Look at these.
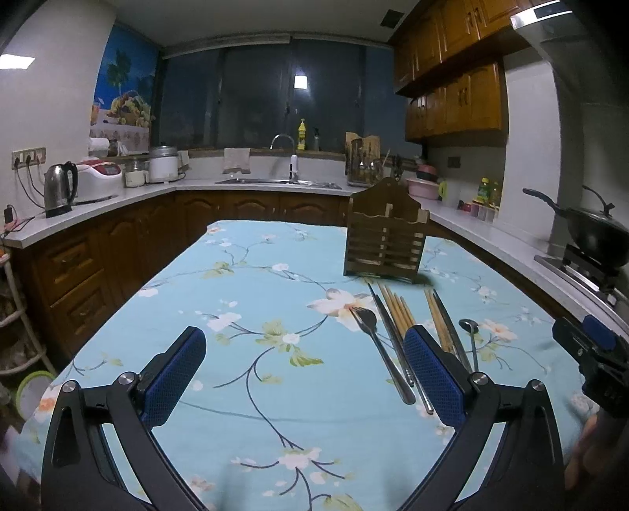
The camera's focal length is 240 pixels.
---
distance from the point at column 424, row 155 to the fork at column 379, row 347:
2.2 meters
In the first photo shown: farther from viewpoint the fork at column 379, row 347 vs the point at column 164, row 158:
The point at column 164, row 158
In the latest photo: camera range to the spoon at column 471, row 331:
0.3 meters
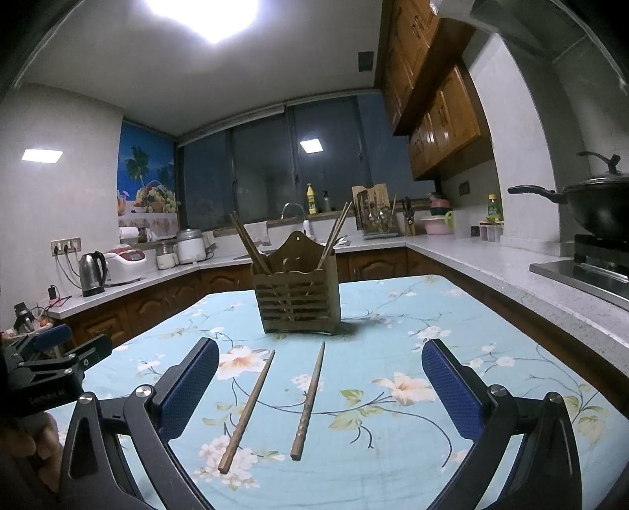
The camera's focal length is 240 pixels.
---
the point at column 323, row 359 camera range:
0.3 meters
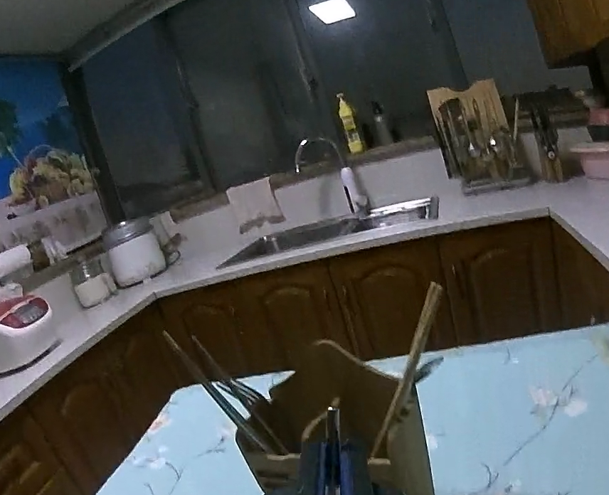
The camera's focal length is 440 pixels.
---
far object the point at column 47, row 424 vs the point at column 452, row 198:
The point at column 452, row 198
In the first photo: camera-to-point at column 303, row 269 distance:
0.4 meters
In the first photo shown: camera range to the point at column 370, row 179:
1.7 meters
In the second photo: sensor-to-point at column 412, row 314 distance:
0.4 meters
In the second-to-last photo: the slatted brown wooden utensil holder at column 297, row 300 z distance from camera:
0.4 meters
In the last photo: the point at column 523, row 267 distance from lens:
1.2 meters
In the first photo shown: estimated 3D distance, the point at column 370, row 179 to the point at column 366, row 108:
0.7 meters
